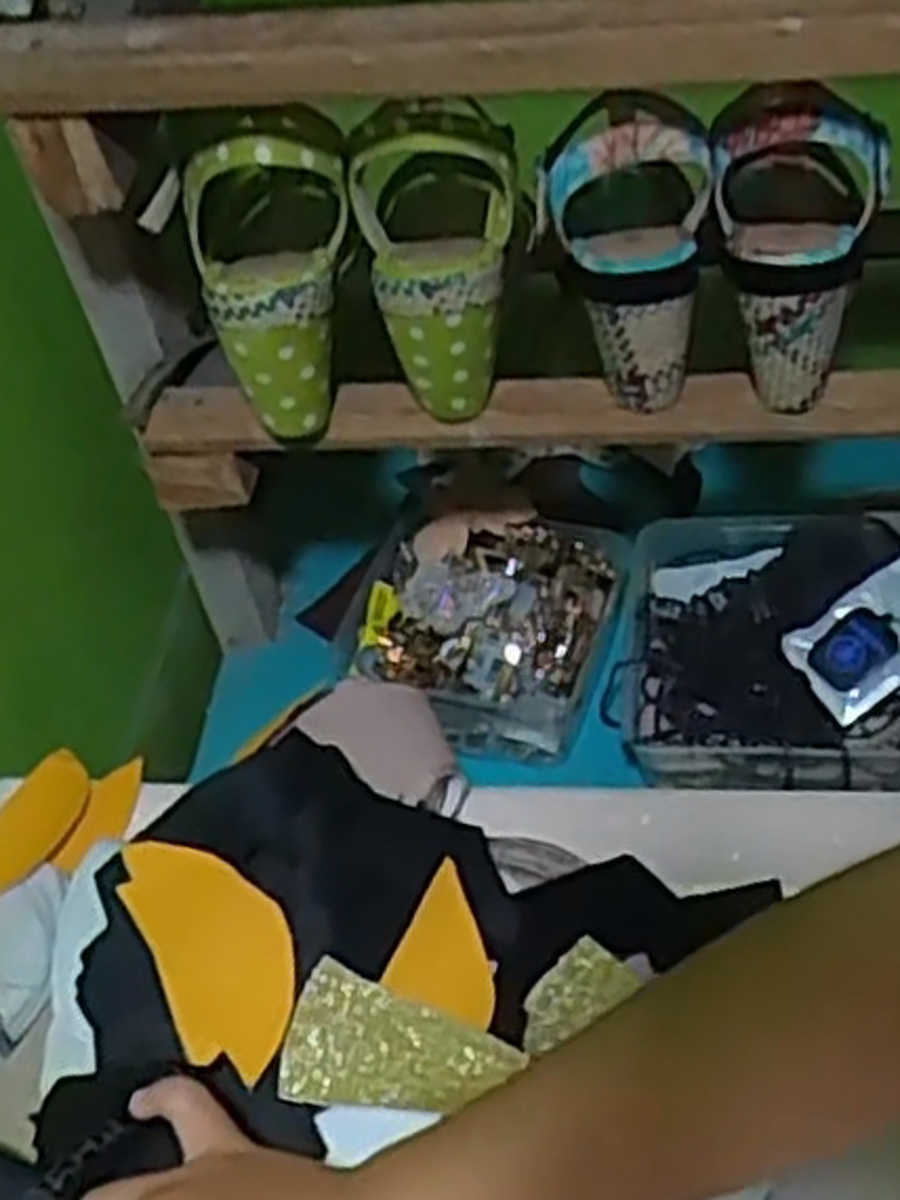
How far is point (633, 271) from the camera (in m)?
0.620
